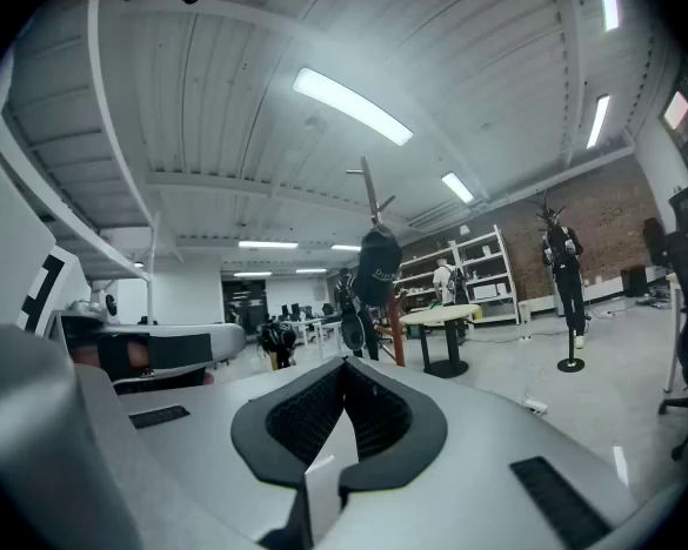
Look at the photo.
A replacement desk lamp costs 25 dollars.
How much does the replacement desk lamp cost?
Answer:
25 dollars
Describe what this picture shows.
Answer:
A wide-angle view of a large indoor workspace with white shelves, tables, a coat stand with a dark bag on it, and long ceiling lights.
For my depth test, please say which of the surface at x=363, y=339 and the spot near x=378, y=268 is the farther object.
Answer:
Farther: the surface at x=363, y=339
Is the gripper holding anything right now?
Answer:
No, it doesn't appear to be holding anything.
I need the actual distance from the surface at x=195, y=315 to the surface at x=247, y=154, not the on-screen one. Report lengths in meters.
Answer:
About 3.98 m apart.
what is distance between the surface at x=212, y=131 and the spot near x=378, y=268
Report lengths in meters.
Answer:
Roughly 2.14 m.
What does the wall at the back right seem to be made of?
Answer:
Brick
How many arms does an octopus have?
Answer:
Eight
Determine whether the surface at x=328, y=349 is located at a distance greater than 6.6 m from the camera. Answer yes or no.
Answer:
No
